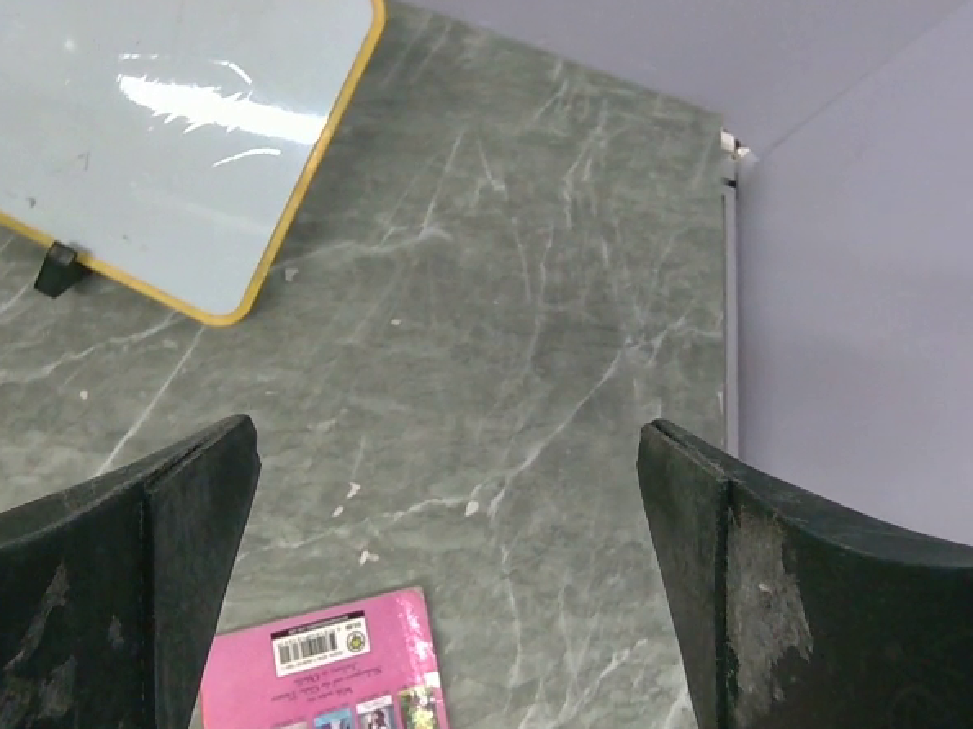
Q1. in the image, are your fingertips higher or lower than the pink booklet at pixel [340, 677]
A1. higher

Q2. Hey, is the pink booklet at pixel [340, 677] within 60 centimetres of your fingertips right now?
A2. yes

